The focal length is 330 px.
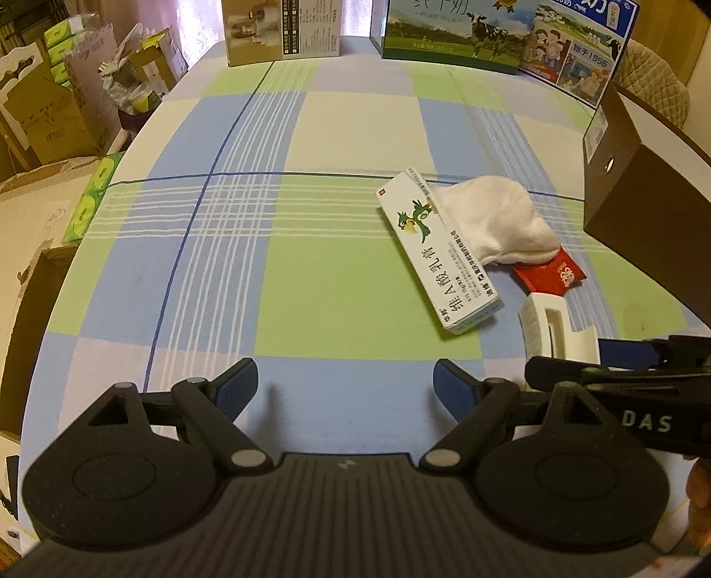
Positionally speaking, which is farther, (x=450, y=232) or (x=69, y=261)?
(x=69, y=261)

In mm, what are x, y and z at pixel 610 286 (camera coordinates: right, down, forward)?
(250, 4, 243)

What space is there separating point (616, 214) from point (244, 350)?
1.140ft

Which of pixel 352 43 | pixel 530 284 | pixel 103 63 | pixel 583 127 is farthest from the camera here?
pixel 103 63

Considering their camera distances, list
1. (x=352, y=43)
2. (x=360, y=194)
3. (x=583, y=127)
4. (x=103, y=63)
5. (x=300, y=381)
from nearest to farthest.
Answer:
(x=300, y=381) → (x=360, y=194) → (x=583, y=127) → (x=352, y=43) → (x=103, y=63)

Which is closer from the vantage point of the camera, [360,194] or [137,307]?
[137,307]

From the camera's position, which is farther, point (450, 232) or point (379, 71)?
point (379, 71)

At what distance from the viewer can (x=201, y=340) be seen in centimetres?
20.3

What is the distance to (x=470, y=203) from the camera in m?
0.240

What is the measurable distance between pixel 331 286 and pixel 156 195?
0.198 meters

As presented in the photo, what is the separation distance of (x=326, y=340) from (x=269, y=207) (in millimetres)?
127

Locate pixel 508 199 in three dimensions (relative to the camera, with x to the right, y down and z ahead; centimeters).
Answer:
(11.7, -6.1, 21.7)

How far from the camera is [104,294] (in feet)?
0.706

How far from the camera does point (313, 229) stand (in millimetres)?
258

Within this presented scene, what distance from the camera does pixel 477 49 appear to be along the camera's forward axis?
0.447 meters

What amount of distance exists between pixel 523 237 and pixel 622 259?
0.581 ft

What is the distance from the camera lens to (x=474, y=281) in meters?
0.192

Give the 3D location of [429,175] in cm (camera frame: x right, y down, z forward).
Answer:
(7.8, -10.3, 30.1)

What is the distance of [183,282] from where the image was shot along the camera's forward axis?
0.226m

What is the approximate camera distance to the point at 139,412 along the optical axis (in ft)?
0.228

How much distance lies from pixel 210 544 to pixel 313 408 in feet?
0.496

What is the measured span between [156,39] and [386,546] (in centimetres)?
117.9

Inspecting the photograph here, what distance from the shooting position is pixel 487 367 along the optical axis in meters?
0.201
